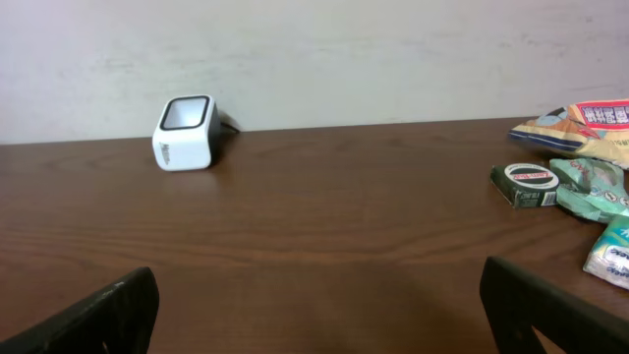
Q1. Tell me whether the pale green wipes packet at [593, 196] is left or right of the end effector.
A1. right

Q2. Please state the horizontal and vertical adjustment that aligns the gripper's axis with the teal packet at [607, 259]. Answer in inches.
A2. right by 10.2; down by 4.3

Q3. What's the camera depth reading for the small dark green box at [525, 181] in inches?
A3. 14.8

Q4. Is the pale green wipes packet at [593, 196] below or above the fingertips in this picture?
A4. above

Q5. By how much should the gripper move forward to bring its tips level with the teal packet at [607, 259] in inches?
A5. 6.0

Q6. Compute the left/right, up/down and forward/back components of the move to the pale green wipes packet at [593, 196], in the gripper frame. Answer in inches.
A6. right by 11.8; down by 3.5; forward by 9.0

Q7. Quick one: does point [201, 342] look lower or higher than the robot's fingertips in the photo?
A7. lower

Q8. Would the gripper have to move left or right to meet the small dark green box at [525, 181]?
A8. right

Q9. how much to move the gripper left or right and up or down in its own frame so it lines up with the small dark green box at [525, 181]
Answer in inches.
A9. right by 9.9; down by 3.6

